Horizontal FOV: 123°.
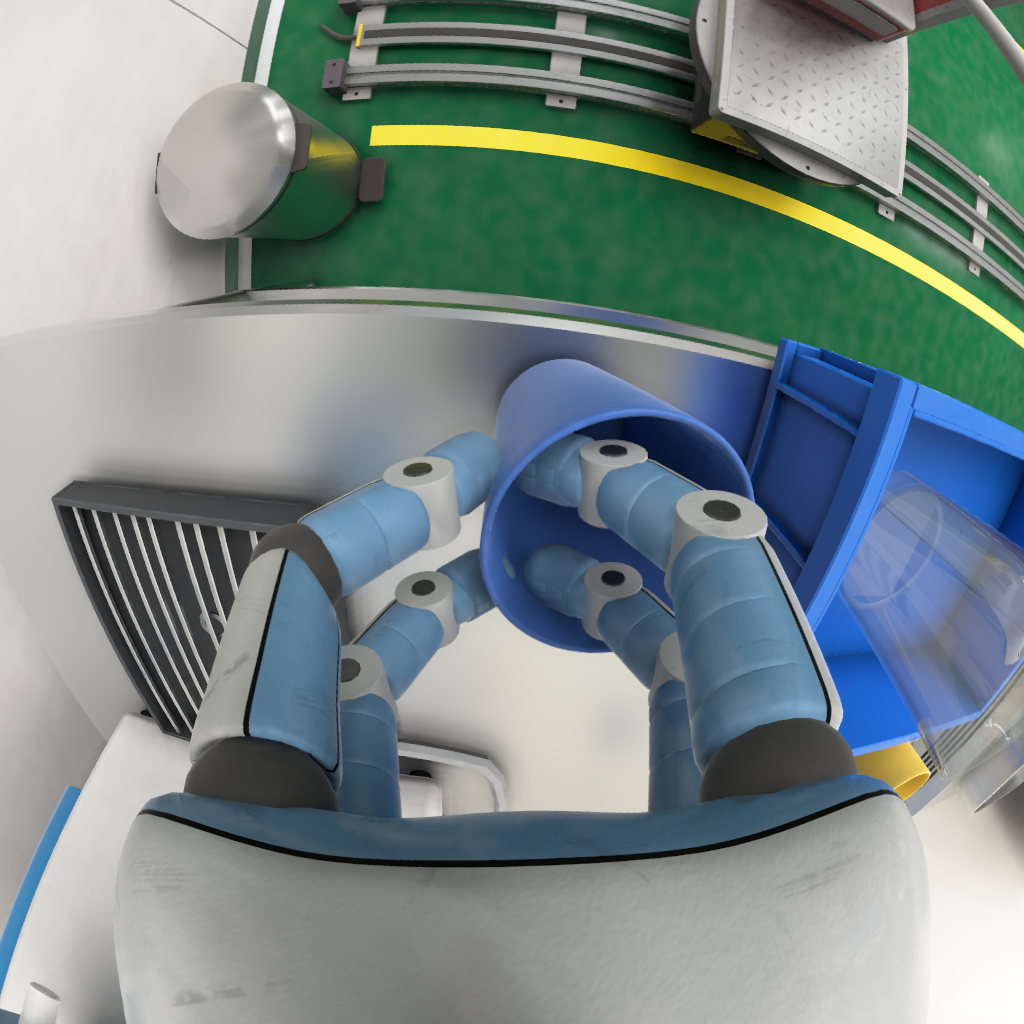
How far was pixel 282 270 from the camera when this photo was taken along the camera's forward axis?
85.3 centimetres

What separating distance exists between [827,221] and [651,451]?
1.12 meters

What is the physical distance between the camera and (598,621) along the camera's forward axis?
0.12m

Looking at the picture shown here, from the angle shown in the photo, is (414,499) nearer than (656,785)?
No

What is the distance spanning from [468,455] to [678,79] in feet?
3.60

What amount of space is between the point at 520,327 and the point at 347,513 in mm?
134

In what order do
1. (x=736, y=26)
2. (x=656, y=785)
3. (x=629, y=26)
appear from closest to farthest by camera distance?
(x=656, y=785)
(x=736, y=26)
(x=629, y=26)

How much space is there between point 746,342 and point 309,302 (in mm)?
685

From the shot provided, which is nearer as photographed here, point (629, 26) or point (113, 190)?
point (113, 190)

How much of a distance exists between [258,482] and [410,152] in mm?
878

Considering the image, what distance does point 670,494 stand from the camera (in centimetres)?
8.8

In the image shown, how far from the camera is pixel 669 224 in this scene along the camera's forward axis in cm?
82.3

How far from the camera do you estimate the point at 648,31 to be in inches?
23.41

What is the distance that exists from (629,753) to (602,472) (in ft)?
1.08

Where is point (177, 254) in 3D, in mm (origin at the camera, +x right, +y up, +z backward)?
(-607, 467, -623)

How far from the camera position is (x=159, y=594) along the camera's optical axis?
235 mm

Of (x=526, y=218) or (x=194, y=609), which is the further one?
(x=526, y=218)

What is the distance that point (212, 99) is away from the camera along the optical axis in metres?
0.39

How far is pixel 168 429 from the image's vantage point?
20.7 cm

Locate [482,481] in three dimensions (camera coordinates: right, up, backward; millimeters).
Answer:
(-7, 7, -113)

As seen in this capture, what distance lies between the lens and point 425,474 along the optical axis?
0.333 feet

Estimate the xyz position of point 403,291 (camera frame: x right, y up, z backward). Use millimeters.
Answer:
(-157, 320, -627)

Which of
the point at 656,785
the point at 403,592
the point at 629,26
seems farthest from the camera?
the point at 629,26
